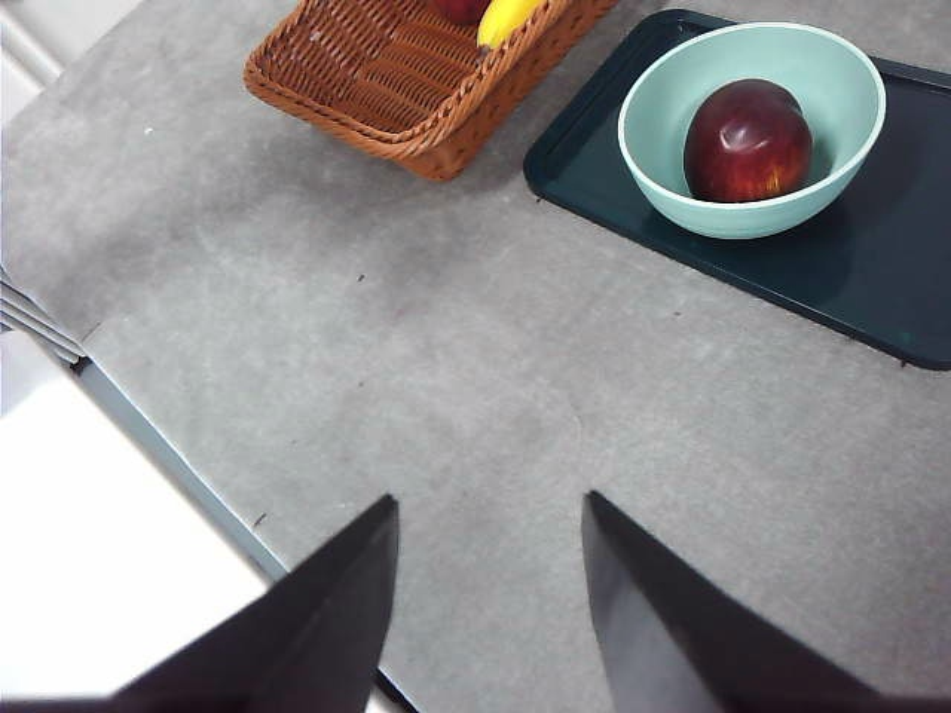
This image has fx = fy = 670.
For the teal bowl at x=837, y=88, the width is 5 inches.
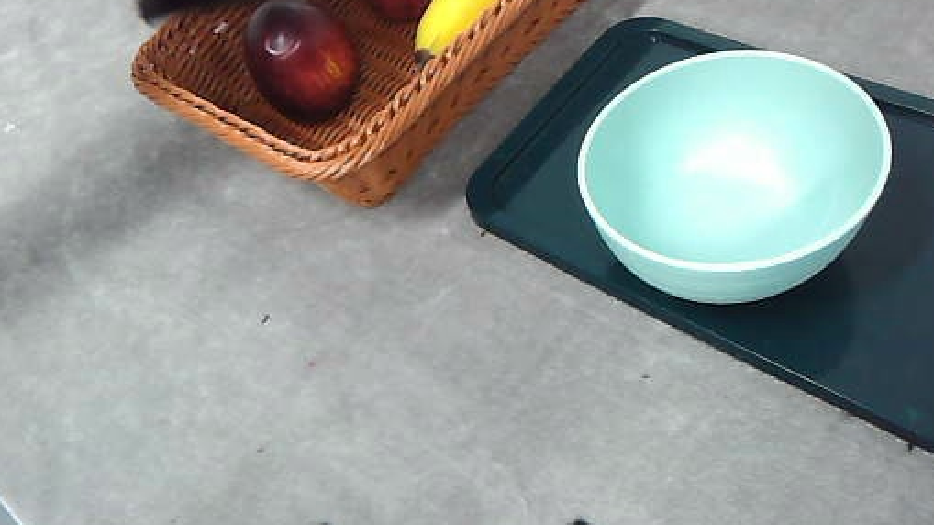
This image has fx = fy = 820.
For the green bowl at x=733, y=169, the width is 5 inches.
